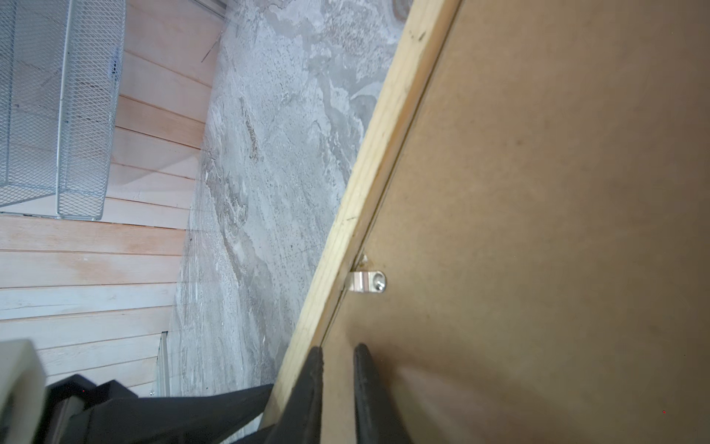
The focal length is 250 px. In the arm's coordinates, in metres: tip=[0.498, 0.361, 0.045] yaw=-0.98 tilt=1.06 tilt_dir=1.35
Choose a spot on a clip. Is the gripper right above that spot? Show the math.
Clip: at (367, 282)
Where the gripper would land: (351, 355)
Error right in the image ≈ 0.011 m
Error up in the image ≈ 0.026 m
Image right, in the arm's axes = (cos(yaw), sin(yaw)) = (cos(-0.98), sin(-0.98)) = (0.557, -0.830)
Image up, in the arm's axes = (-sin(yaw), cos(yaw)) = (0.830, 0.557)
Move = error right × image right + error up × image up = 0.011 × (0.557, -0.830) + 0.026 × (0.830, 0.557) = (0.028, 0.005) m
New position = tip + move = (0.498, 0.361) + (0.028, 0.005) = (0.526, 0.366) m
Distance to move = √(0.028² + 0.005²) = 0.028 m
Lined up (within 0.02 m)? 0.028 ≥ 0.02, so no
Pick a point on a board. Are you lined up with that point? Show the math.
Board: at (538, 192)
Where the gripper would land: (351, 355)
Error right in the image ≈ 0.067 m
Error up in the image ≈ 0.046 m
Image right, in the arm's axes = (cos(yaw), sin(yaw)) = (cos(-0.98), sin(-0.98)) = (0.557, -0.830)
Image up, in the arm's axes = (-sin(yaw), cos(yaw)) = (0.830, 0.557)
Move = error right × image right + error up × image up = 0.067 × (0.557, -0.830) + 0.046 × (0.830, 0.557) = (0.075, -0.030) m
New position = tip + move = (0.498, 0.361) + (0.075, -0.030) = (0.573, 0.331) m
Distance to move = √(0.075² + (-0.030)²) = 0.081 m
Lined up (within 0.02 m)? 0.081 ≥ 0.02, so no
